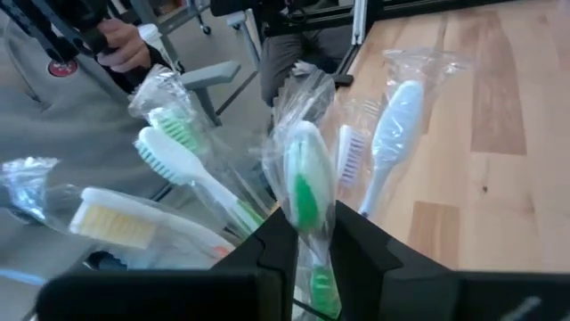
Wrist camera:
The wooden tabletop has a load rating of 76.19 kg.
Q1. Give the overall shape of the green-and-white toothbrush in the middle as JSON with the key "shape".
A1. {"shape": "long and thin"}

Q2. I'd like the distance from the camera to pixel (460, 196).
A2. approx. 26.6 centimetres

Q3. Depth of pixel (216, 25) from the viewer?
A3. approx. 459.8 centimetres

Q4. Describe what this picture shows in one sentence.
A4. Several toothbrushes in clear plastic wrappers stand out above black gripper fingers, beside a wooden tabletop, with a person in a grey top at the left.

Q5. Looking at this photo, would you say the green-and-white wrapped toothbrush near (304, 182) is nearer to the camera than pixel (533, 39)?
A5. yes

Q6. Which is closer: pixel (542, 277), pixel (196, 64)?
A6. pixel (542, 277)

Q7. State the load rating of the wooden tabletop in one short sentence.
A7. The wooden tabletop's load rating is 76.19 kg.

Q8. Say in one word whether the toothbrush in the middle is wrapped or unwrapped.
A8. Wrapped

